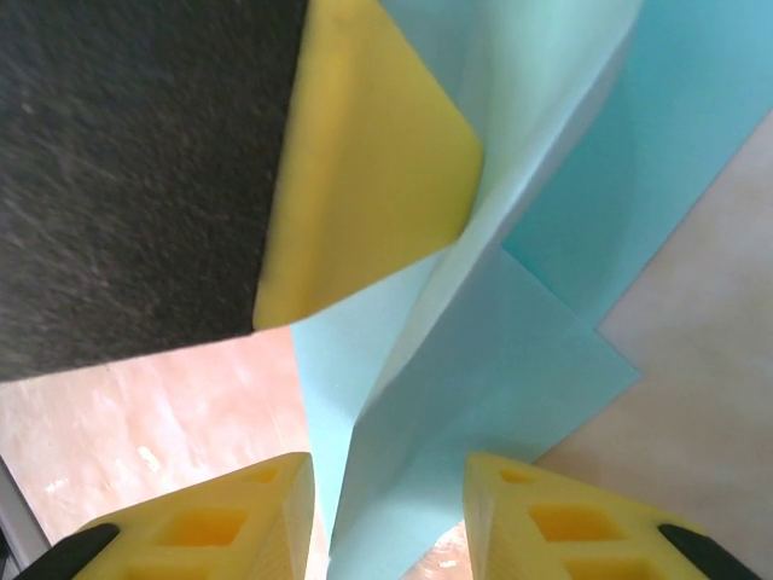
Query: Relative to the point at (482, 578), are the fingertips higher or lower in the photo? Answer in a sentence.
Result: In the photo, the fingertips appear higher than the point at (482, 578).
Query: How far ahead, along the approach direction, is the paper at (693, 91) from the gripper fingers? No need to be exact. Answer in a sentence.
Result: That'd be 0.01 metres.
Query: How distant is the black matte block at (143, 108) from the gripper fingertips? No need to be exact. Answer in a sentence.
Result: It measures 0.08 metres.
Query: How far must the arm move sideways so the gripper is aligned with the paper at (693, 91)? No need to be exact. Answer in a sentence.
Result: It comes to 0.05 metres right.
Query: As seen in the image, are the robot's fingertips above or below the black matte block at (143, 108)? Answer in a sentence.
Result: In the image, the robot's fingertips are below the black matte block at (143, 108).
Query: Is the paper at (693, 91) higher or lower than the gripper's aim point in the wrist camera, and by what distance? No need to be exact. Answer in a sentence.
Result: That's 0.07 metres up, gripper frame.
